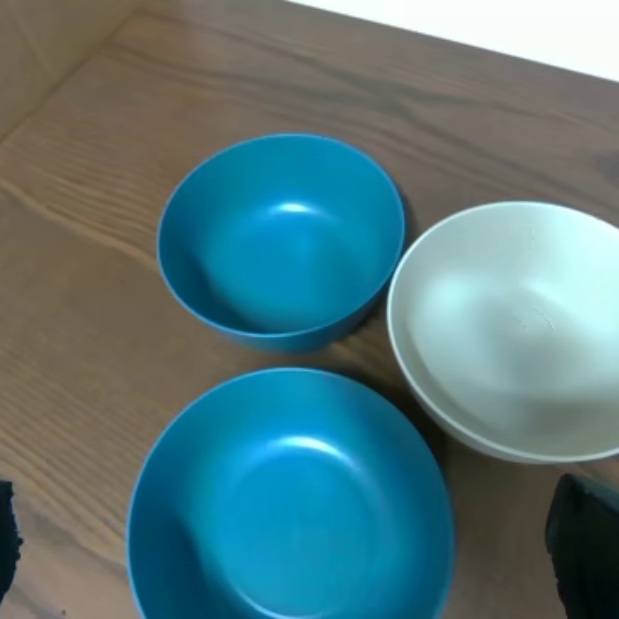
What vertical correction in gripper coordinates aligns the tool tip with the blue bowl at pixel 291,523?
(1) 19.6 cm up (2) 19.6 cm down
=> (2)
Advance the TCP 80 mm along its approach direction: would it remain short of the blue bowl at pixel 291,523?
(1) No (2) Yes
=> (2)
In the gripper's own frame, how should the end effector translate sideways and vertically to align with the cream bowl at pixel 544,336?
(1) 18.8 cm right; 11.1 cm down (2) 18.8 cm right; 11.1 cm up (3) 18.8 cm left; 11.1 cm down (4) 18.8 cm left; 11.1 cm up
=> (1)
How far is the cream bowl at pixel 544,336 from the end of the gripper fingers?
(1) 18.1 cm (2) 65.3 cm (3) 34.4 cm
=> (3)
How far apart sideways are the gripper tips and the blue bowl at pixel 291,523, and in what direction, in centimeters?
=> 1.3 cm right.
